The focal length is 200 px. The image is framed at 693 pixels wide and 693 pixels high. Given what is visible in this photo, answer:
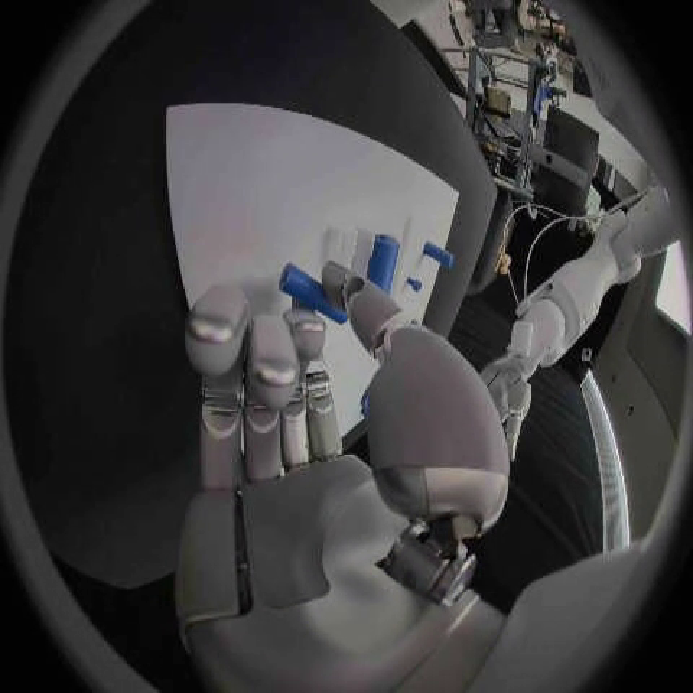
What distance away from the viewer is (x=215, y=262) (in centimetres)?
10.1

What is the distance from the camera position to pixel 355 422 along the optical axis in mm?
388

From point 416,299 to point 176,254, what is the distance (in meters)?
0.325

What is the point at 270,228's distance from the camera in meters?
0.115

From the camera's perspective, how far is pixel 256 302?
13.4 cm

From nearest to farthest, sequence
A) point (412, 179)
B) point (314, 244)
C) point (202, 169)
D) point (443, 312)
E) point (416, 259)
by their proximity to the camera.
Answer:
point (202, 169), point (314, 244), point (412, 179), point (416, 259), point (443, 312)

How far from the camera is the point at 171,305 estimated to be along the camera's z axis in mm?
93

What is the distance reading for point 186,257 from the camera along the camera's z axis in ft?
0.286

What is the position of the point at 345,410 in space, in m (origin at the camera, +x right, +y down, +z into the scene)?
(0.007, 0.089, 0.322)

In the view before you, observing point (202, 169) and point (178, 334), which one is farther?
point (178, 334)

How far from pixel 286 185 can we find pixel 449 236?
327mm

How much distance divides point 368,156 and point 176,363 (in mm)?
200

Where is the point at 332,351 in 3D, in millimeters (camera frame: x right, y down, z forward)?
(-10, 5, 221)

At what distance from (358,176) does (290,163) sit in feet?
0.203

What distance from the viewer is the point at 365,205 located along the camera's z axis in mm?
157

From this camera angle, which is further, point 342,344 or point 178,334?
point 342,344

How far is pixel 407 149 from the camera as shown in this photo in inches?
6.14

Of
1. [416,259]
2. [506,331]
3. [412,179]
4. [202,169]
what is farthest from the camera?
[506,331]

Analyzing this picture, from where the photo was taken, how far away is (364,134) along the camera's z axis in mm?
122

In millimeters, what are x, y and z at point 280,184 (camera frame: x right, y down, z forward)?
(-39, -84, 105)

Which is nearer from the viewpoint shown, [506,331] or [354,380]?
[354,380]

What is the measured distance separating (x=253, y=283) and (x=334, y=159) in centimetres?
9.4

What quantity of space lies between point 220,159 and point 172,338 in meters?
0.096
